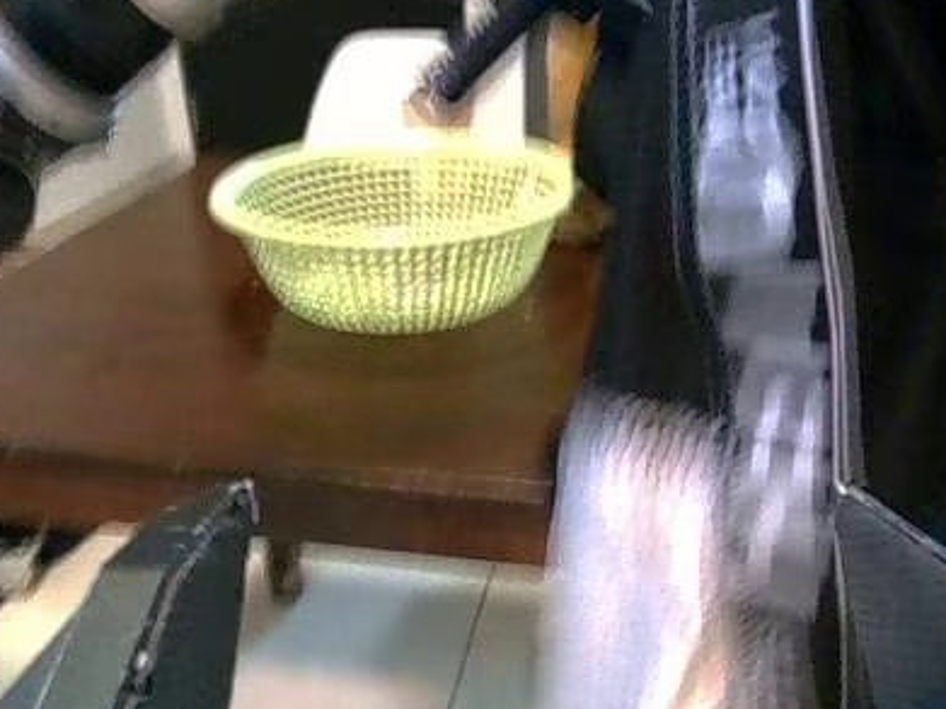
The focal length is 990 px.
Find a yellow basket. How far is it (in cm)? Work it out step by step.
Position in the image: (373, 238)
Opposite edges: (246, 242), (551, 233)
Size in the image = sqrt((551 - 246)**2 + (242 - 233)**2) = 305 px
Physical size ~ 23.6 cm
Depth = focal length * physical size / size in the image = 990 * 23.6 / 305 = 76.6 cm
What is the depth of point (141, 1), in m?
0.28
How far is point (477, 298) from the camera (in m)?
0.77
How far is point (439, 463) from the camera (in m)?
0.61
